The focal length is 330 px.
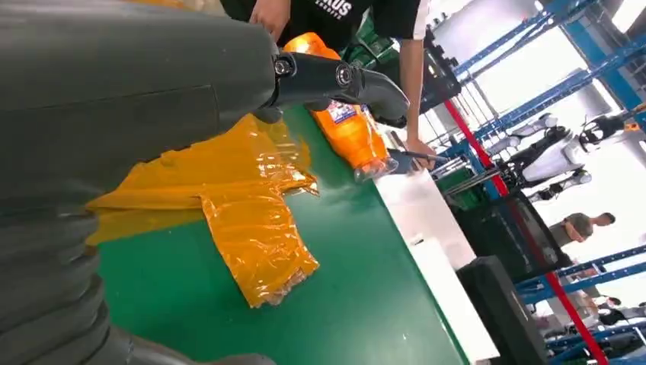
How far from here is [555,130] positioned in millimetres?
2062

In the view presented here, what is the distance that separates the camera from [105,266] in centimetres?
23.6

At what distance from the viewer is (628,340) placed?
1.89m

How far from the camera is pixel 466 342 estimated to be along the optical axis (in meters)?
0.62

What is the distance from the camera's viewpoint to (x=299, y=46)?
0.57 m
